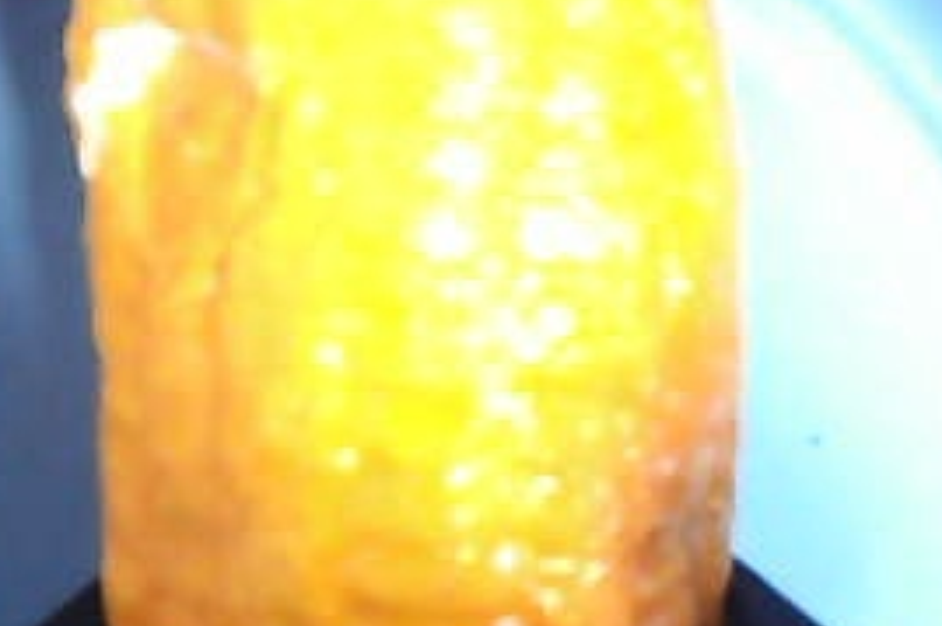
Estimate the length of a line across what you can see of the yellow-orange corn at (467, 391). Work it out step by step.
Physical size ≈ 4.1 cm
Edges: (103, 391), (740, 391)
Apparent size = 740 − 103 = 637 px
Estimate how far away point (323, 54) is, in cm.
9.3
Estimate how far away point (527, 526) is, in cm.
9.2
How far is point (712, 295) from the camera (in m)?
0.102
